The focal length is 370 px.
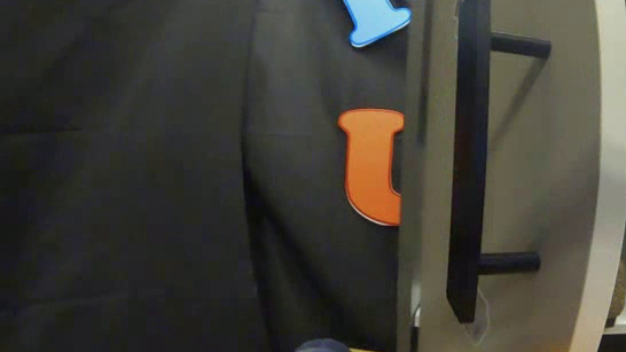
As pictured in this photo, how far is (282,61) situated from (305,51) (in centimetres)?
5.4

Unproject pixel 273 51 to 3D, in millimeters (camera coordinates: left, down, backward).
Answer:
(102, -302, -757)

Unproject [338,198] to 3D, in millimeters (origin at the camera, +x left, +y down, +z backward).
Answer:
(-49, 49, -699)

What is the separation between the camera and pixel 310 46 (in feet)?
2.384

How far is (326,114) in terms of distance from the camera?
2.329ft

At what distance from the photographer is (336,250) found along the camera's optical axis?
70.2 cm

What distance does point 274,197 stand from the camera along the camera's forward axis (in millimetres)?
747

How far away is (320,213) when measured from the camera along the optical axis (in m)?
0.712

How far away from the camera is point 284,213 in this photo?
2.426ft

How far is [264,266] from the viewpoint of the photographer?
0.772 meters

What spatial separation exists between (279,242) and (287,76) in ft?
1.266

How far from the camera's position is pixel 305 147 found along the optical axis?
0.723 m

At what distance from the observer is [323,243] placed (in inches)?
27.98

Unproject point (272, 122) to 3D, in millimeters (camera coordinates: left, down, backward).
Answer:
(88, -124, -751)
